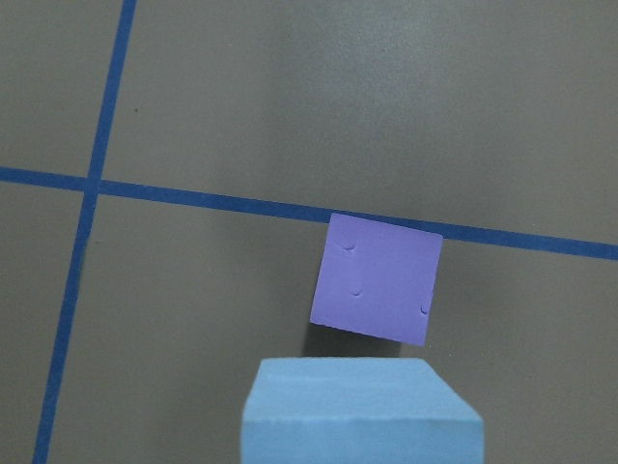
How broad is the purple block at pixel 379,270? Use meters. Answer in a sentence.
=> The purple block at pixel 379,270 is approximately 0.060 m in width.
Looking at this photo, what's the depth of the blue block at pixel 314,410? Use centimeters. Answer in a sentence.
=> From the viewpoint of this photo, the blue block at pixel 314,410 is 10.5 cm away.
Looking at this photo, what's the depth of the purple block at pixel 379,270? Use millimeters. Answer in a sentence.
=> Relative to the camera, the purple block at pixel 379,270 sits at a depth of 236 mm.
